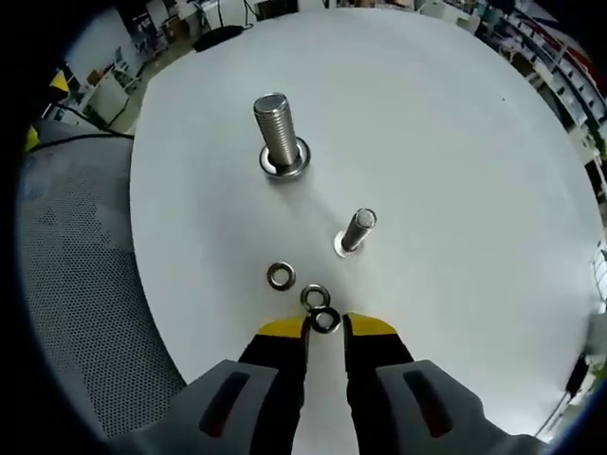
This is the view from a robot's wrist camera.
Does the dark washer at [326, 320] fall at a range of less than 9 cm from the camera? Answer yes or no.
No

Report the point-to-point distance between pixel [212, 187] and the thin stud at [358, 230]. (in centimeters)
12.7 cm

Tell me the distance between the camera and pixel [188, 359]. (in centimeters)
11.0 cm

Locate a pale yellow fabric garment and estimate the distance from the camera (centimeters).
I can't find the pale yellow fabric garment in this picture.

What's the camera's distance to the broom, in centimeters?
This photo doesn't show any broom.

